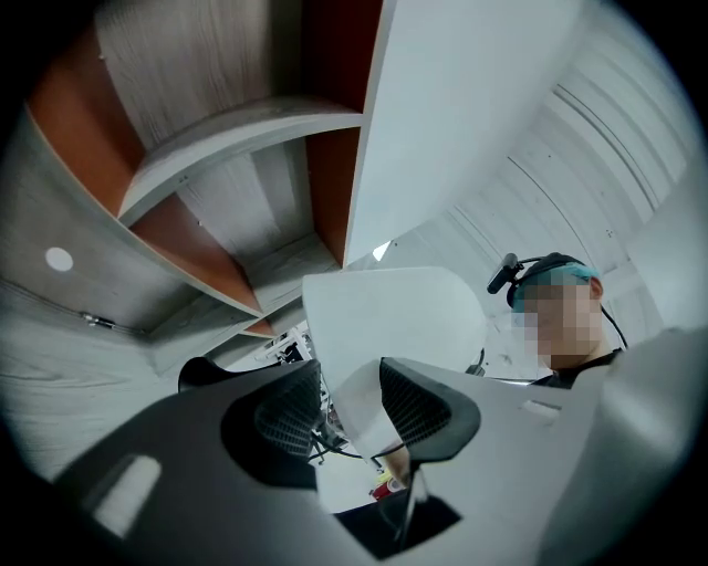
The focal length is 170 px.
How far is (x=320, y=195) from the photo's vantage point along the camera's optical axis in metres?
0.26

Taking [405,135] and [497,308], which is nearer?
[405,135]

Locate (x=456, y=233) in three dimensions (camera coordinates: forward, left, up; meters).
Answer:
(1.718, -1.197, 0.542)

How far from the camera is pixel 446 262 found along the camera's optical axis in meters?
2.06

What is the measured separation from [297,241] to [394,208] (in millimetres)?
412

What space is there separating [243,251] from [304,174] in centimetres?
21.1

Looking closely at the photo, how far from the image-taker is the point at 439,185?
2.149ft

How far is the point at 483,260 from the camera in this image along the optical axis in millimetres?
1573

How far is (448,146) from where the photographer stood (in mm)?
442

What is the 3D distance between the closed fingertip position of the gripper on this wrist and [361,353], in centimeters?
0.6

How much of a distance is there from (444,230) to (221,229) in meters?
2.15

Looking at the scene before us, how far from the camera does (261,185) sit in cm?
24.0

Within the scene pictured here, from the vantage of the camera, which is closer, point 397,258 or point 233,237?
point 233,237

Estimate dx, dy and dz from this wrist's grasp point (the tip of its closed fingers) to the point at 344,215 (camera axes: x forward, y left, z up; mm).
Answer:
(118, 20, 147)

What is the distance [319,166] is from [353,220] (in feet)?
0.31

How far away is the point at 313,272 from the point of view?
356 millimetres

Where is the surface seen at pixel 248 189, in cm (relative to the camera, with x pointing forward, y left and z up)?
(23.2, 17.4, 15.2)

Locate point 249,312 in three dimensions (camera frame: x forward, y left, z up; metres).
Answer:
(0.269, 0.185, -0.057)

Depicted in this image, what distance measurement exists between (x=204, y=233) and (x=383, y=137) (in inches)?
16.03

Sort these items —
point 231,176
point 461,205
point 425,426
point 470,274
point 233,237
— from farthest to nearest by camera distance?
point 470,274, point 461,205, point 233,237, point 231,176, point 425,426

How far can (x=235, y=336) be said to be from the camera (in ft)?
1.65

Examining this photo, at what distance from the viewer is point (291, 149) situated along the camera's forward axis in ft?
0.71

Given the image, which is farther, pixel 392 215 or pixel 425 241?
pixel 425 241

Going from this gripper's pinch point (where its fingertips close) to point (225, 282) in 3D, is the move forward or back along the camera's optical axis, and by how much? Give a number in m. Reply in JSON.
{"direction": "forward", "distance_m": 0.107}

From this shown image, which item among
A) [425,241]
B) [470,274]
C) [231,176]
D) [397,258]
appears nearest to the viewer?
[231,176]

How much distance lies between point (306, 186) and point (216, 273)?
0.725 ft

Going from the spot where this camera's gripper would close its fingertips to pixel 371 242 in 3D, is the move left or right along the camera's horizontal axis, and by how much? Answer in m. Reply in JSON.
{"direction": "right", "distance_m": 0.073}
